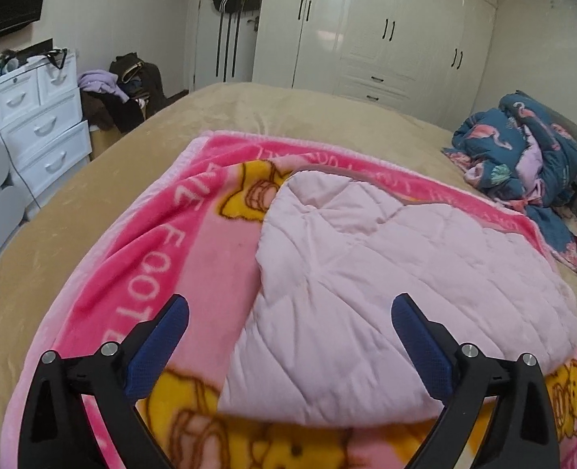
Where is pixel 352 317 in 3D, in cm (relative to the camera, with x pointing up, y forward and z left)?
(-6.1, 17.4, -4.7)

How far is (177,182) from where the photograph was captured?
368 mm

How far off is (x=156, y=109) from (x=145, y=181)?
1540 millimetres

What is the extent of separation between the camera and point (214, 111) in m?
0.784

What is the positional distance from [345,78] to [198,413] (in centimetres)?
257.6

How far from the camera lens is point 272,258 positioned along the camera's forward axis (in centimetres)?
19.8

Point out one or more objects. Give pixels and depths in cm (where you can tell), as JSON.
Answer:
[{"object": "folded pale pink quilted garment", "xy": [390, 295]}, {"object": "pink cartoon blanket", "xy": [192, 254], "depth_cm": 31.3}]

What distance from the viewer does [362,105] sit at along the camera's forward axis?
1.269 m

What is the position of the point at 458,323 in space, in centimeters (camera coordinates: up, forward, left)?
(-7.8, 17.1, -14.8)

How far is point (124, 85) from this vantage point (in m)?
1.256

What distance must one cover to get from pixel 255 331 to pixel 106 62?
2198 mm

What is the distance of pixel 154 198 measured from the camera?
34.1cm

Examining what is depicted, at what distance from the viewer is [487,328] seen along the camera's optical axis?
16.6 centimetres

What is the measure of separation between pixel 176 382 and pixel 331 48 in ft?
8.328

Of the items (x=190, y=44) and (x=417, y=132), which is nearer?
(x=417, y=132)

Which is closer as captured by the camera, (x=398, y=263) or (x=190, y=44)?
(x=398, y=263)

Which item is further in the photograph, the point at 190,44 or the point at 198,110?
the point at 190,44

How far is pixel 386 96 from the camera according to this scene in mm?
2103
